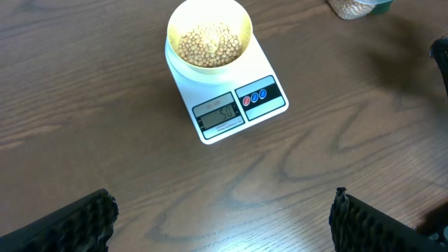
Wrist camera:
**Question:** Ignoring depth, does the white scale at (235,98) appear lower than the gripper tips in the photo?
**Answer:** No.

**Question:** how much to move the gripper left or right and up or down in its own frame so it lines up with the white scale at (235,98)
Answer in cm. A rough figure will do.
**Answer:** Move the gripper 2 cm right and 5 cm down.

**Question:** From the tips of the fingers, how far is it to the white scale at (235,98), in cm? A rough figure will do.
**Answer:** I'd put it at 27 cm.

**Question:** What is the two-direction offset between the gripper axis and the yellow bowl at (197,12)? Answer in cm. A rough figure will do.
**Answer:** To line the gripper up with the yellow bowl at (197,12) in its own frame, it should move 4 cm left and 8 cm up.

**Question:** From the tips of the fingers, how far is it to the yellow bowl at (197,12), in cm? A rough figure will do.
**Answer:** I'd put it at 33 cm.

